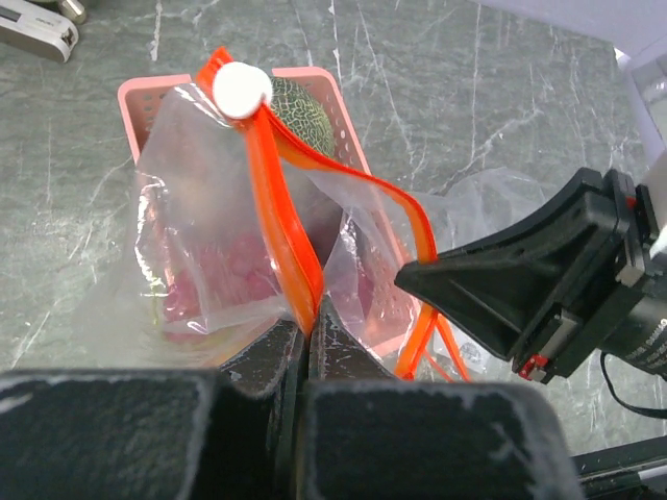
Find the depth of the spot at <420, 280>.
24.5 centimetres or so.
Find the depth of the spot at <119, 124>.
41.9 centimetres or so.
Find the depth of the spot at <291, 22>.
53.2 centimetres or so.
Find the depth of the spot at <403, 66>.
58.3 centimetres or so.
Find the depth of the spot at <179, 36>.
47.0 centimetres or so.
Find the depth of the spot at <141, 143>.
38.1 centimetres or so.
